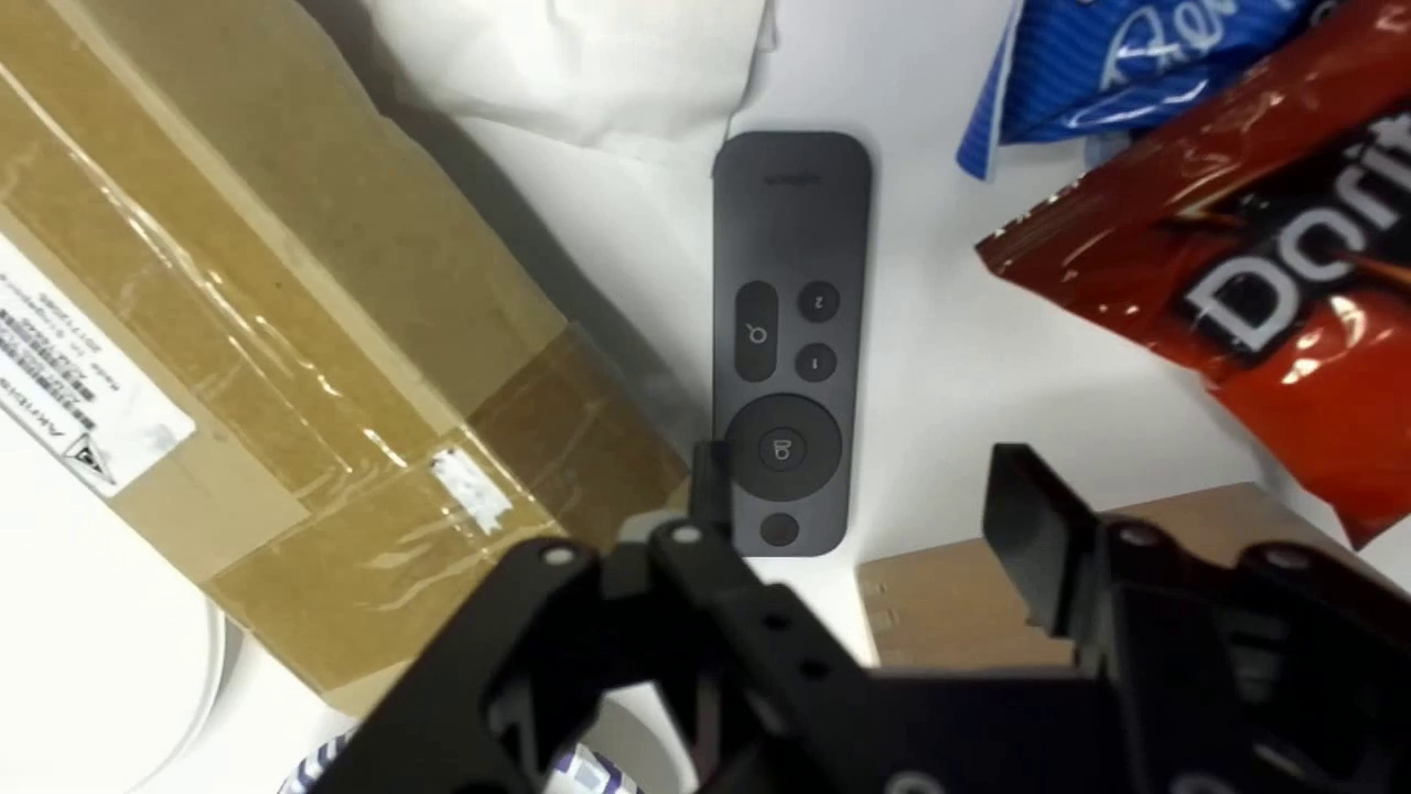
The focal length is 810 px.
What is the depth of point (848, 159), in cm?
23.3
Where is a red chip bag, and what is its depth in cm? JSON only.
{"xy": [1245, 287], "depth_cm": 18.1}
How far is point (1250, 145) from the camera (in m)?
0.166
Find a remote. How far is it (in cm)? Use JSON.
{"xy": [793, 226], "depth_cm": 24.0}
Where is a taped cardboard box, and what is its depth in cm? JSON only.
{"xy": [364, 266], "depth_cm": 17.8}
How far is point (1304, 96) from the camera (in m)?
0.159
